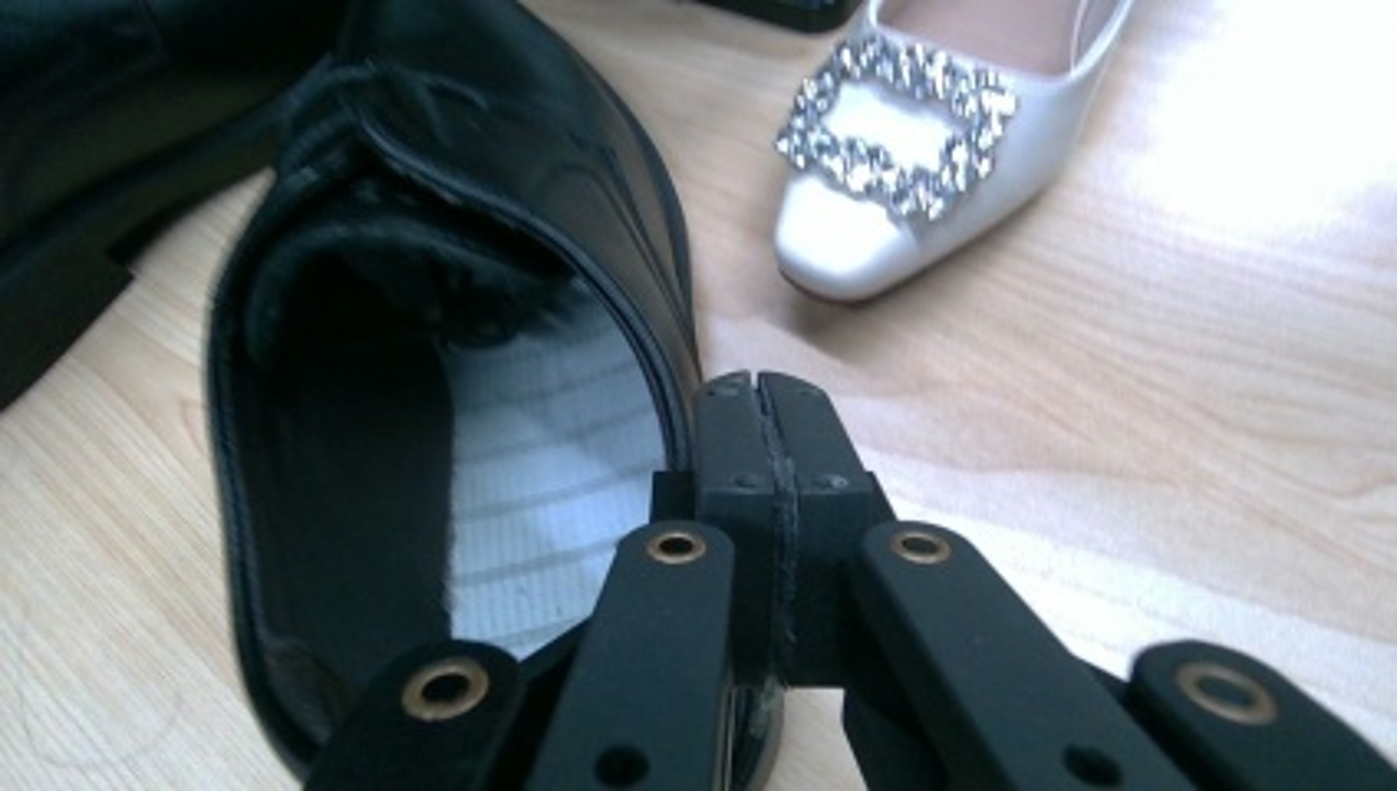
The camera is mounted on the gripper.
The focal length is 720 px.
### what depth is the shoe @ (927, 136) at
183 millimeters.

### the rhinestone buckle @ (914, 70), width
56 millimeters.

